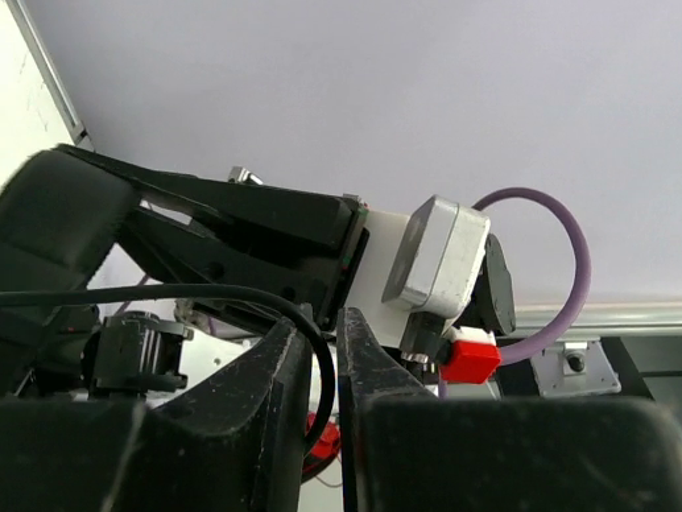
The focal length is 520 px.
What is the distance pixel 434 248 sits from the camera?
185mm

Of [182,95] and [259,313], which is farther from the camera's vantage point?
[182,95]

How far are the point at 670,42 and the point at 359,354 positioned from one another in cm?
61.5

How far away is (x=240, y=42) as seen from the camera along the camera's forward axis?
58.4 cm

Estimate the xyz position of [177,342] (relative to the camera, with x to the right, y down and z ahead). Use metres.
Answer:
(-0.151, 0.080, 0.479)

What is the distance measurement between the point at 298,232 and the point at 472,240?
0.235ft

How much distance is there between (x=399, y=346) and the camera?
212 millimetres

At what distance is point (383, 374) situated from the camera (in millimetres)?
92

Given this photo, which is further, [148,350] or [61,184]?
[148,350]

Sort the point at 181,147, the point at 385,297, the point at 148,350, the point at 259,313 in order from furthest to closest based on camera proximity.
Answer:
the point at 181,147 > the point at 148,350 > the point at 259,313 > the point at 385,297

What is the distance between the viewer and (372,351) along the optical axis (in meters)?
0.105

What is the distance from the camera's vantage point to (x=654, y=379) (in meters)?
2.797

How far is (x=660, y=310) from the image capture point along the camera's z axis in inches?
30.95

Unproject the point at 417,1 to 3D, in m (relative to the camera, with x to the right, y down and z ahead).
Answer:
(0.080, -0.266, 0.540)

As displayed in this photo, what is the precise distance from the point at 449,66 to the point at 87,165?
0.468 metres

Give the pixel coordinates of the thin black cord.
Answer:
(308, 333)

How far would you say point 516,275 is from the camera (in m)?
0.784

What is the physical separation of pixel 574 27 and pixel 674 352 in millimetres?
3013
